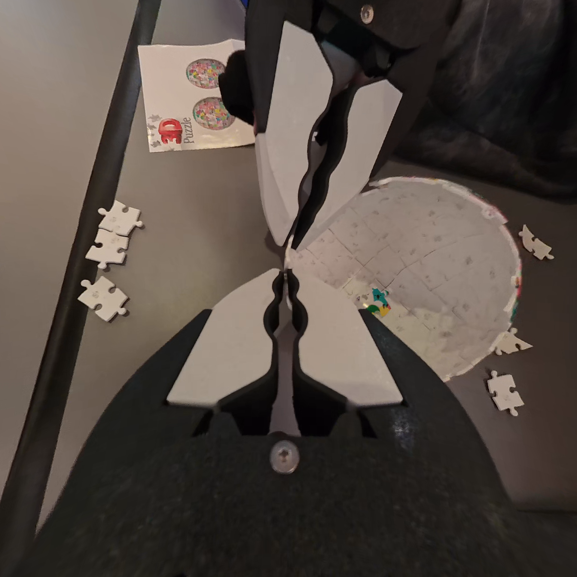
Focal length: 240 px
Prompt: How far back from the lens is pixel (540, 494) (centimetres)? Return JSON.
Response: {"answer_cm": 20.5}

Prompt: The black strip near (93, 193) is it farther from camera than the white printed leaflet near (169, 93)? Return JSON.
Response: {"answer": false}

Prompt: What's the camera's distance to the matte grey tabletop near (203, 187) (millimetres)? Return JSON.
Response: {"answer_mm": 239}

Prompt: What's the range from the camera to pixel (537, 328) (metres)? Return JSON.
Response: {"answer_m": 0.250}

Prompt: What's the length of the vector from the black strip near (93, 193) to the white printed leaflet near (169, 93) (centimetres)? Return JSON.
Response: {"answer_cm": 14.1}

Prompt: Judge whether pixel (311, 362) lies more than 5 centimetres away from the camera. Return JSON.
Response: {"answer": true}

